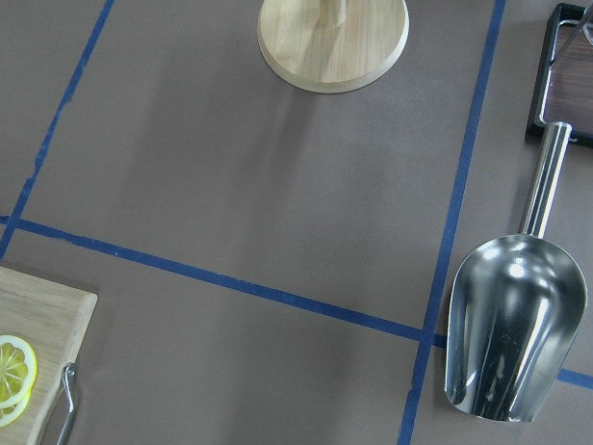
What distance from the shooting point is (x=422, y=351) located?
1.217 ft

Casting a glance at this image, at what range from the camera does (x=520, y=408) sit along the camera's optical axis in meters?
0.338

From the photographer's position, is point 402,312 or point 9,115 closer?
point 402,312

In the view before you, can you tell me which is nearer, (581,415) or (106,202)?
(581,415)

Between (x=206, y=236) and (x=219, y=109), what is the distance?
12.9 cm

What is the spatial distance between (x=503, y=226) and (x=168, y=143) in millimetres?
321

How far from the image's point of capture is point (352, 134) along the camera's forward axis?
1.388ft

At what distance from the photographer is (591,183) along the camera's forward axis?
0.393 m

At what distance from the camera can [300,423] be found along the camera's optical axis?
365 mm

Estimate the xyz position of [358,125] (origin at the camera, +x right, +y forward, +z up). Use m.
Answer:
(0.059, 0.425, 0.092)

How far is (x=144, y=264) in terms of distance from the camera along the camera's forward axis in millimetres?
409

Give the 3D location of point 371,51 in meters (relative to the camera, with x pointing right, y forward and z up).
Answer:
(0.072, 0.431, 0.165)

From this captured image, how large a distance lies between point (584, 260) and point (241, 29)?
1.284 ft

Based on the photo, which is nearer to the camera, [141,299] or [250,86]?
[141,299]

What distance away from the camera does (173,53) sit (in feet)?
1.516

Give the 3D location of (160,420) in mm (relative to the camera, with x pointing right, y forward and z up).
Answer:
(-115, 375, -167)

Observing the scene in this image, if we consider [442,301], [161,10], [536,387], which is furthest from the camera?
[161,10]

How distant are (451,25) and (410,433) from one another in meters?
0.382

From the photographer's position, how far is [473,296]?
13.97 inches

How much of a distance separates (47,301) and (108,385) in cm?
9.2

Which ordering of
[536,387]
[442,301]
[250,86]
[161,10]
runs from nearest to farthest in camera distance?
[536,387] → [442,301] → [250,86] → [161,10]

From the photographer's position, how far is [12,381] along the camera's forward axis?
374mm

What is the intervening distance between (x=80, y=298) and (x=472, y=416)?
345 mm
